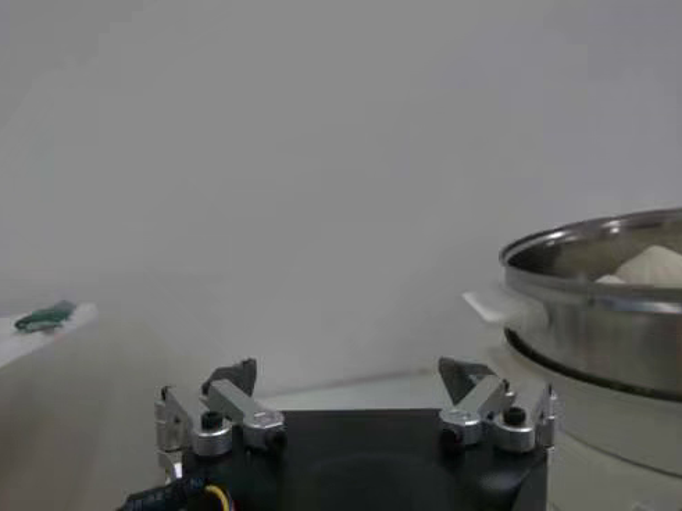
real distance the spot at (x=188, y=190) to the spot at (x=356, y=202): 24.6 cm
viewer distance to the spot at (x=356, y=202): 66.9 cm
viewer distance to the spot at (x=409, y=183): 66.5 cm
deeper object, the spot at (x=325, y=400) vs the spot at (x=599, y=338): The spot at (x=325, y=400)
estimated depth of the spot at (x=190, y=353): 71.5 cm
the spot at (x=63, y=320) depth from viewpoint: 52.1 cm
